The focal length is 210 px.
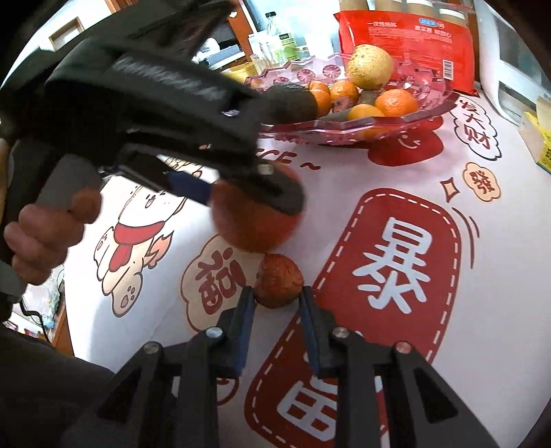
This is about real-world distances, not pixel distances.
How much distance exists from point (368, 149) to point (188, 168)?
9.66 inches

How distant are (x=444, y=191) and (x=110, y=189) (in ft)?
2.09

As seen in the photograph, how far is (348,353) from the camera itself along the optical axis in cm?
6.4

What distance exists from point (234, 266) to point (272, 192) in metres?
0.08

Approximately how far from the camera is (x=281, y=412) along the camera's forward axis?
0.320ft

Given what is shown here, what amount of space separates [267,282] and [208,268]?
3.10 inches

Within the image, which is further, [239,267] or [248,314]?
[239,267]

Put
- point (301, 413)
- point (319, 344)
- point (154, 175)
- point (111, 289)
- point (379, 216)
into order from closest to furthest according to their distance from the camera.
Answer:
point (319, 344)
point (301, 413)
point (154, 175)
point (379, 216)
point (111, 289)

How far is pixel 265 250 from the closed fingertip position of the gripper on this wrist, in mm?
31

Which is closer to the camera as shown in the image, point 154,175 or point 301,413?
point 301,413

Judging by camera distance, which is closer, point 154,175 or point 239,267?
point 154,175

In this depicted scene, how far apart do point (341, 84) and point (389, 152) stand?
0.12 metres

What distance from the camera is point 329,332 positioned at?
0.08 metres

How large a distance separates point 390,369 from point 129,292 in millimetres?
247

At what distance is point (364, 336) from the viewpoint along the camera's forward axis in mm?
109

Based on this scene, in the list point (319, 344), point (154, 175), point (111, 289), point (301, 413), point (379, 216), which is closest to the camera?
point (319, 344)

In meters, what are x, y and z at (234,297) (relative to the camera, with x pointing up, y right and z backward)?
(-0.045, -0.032, -0.151)

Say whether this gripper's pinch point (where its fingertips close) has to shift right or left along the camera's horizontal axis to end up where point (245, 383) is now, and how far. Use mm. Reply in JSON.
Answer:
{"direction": "left", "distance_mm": 22}

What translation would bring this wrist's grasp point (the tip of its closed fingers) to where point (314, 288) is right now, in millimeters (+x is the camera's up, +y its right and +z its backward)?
(3, 24, -7)

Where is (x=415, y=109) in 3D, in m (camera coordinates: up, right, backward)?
(0.120, 0.131, -0.138)

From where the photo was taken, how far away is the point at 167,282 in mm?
179

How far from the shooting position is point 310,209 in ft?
0.56

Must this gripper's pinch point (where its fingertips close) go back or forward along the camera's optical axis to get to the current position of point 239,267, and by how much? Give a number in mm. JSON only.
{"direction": "forward", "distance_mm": 35}

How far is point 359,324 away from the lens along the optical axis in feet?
0.38

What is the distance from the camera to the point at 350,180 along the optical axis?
0.18 m

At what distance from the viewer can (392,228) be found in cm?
14.0

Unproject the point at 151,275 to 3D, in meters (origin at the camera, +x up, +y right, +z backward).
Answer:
(-0.040, -0.132, -0.192)
